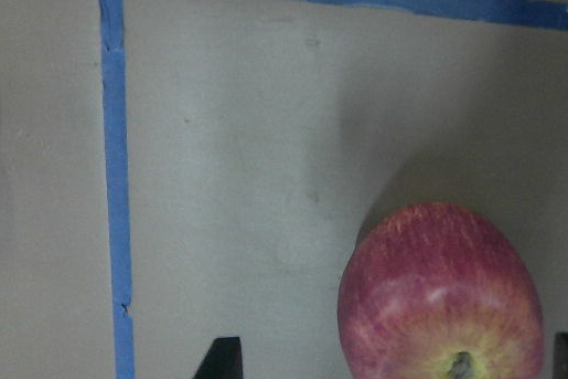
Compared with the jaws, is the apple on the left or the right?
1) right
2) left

1

